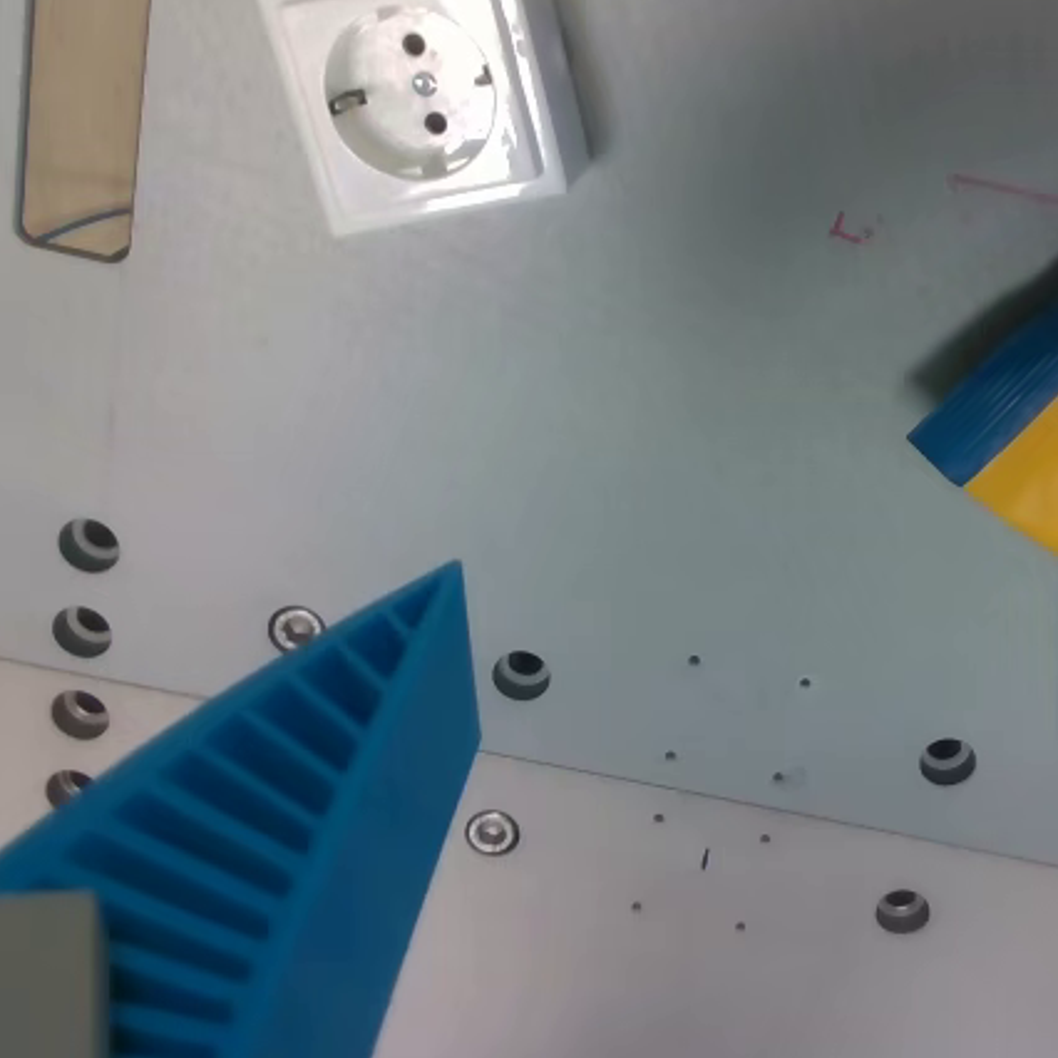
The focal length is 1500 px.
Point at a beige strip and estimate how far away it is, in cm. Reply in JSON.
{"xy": [78, 63], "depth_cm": 40.3}
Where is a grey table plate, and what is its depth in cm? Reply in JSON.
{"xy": [771, 351], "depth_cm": 43.8}
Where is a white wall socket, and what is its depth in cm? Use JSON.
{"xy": [423, 83], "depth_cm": 37.1}
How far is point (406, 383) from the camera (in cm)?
44.2
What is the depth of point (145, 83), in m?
0.407
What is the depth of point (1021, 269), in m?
0.428
